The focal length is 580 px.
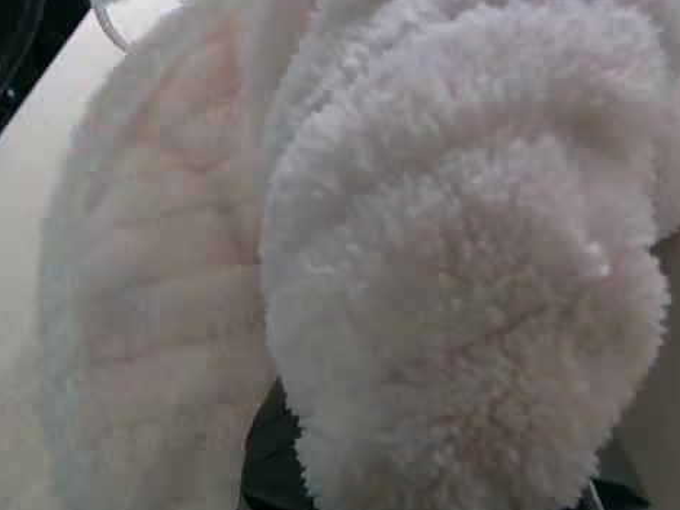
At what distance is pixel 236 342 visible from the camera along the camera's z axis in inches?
3.53

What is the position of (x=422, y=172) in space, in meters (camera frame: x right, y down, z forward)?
(0.008, -0.008, 0.054)

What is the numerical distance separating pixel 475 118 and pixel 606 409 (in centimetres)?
3.0

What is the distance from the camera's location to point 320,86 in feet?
0.202

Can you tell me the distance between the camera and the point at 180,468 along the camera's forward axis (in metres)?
0.087

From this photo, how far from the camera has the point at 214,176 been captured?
0.100 m

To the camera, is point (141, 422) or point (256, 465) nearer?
point (256, 465)

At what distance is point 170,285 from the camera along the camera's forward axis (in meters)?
0.095

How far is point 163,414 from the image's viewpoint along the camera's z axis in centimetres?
8.9

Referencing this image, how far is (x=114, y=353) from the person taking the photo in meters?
0.096

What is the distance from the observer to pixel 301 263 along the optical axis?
58 mm

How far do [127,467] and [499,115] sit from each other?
0.077m

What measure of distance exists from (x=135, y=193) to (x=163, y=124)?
15mm

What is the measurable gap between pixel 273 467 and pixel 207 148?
0.199 ft

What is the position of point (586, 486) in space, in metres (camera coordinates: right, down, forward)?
(0.024, 0.022, 0.055)

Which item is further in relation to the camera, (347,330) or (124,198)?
(124,198)

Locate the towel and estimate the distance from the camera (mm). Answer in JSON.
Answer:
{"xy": [462, 257], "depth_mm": 52}
